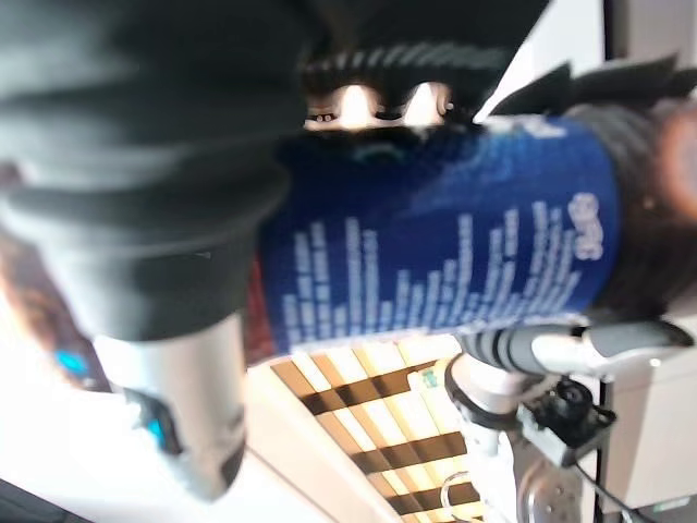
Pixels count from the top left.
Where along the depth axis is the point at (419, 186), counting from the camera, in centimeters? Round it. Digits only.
6

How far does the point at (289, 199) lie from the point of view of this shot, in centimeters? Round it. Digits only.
6

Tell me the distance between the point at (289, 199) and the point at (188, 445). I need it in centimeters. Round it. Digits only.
5

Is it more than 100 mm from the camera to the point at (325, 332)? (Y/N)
N.

